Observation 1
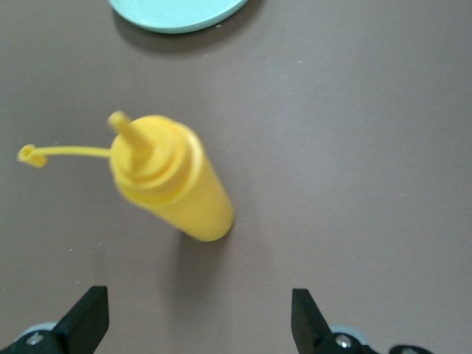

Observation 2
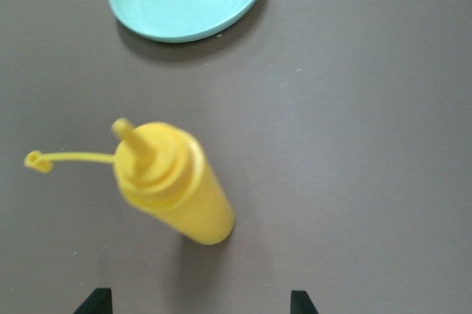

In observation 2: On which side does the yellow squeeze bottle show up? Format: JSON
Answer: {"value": "left"}
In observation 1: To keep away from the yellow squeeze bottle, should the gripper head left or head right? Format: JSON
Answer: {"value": "right"}
